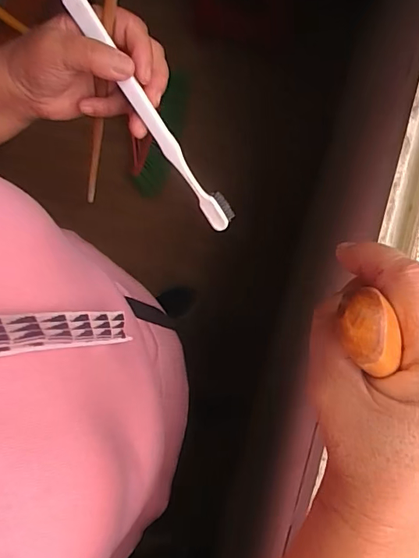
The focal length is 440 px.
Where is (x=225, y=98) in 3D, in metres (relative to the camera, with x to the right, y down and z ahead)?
(0.062, -0.574, 1.377)

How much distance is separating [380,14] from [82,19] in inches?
43.95

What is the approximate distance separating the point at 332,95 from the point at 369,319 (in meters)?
1.335

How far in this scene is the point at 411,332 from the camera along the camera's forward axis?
0.149 metres

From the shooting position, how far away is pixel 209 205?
0.344 m

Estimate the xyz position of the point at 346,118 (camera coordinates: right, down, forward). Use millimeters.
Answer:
(435, -500, 1312)

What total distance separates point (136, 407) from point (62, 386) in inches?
3.10

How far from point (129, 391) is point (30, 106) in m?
0.223

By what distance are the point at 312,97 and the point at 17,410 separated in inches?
51.94

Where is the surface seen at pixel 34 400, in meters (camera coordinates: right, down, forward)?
(-0.085, 0.060, 0.236)

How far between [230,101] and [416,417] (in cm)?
137.5

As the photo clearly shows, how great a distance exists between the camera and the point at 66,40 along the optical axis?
0.292 meters

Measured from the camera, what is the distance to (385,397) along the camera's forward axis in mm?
154

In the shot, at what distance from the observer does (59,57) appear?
29.5cm

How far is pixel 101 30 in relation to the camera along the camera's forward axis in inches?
11.71

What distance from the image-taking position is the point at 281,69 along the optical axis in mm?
1293

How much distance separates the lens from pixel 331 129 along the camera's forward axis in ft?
4.415

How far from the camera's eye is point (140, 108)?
0.318 metres
